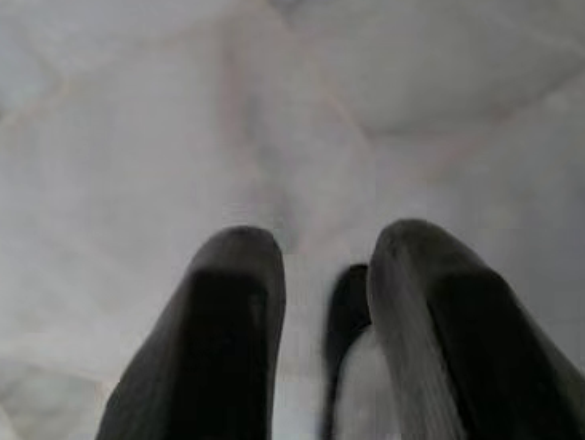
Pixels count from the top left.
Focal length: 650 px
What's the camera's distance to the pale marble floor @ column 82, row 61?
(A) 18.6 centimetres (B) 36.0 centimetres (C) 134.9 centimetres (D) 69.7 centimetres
D
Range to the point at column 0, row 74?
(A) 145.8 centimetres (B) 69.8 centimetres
B
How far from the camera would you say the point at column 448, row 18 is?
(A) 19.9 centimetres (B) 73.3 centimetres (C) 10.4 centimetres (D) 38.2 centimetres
B
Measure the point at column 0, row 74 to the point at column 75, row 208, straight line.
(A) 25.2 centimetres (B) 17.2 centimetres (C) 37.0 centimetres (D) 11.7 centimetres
B
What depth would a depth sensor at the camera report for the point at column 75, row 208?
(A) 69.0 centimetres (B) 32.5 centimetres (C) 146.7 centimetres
A
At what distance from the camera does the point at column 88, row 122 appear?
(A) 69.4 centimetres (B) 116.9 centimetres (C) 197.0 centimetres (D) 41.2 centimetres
A
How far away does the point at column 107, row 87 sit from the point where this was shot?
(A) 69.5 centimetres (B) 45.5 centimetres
A
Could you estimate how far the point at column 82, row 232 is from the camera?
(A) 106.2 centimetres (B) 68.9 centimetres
B
